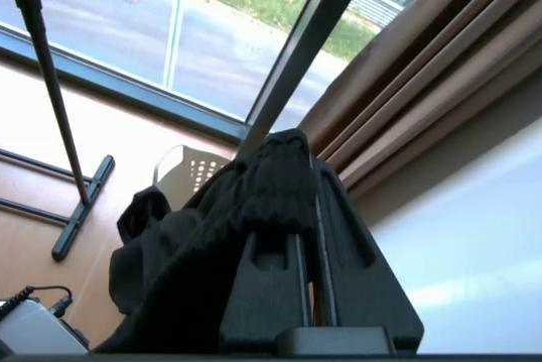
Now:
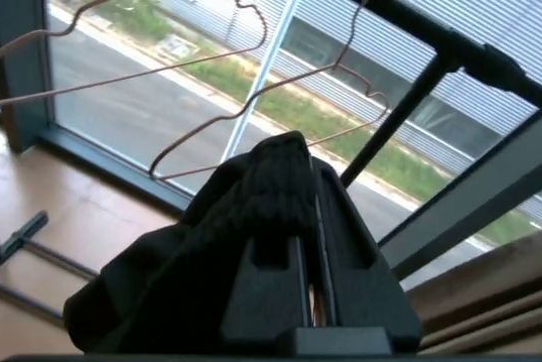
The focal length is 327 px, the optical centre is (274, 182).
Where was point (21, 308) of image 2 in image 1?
[43, 169]
